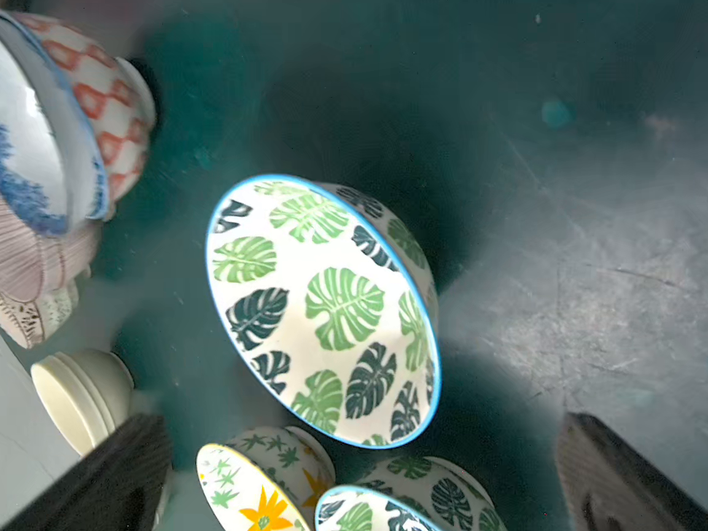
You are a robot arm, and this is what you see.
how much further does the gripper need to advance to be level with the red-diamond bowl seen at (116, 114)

6.8 inches

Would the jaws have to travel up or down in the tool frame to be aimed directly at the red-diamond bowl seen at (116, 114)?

up

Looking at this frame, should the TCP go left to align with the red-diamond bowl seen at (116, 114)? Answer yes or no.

yes

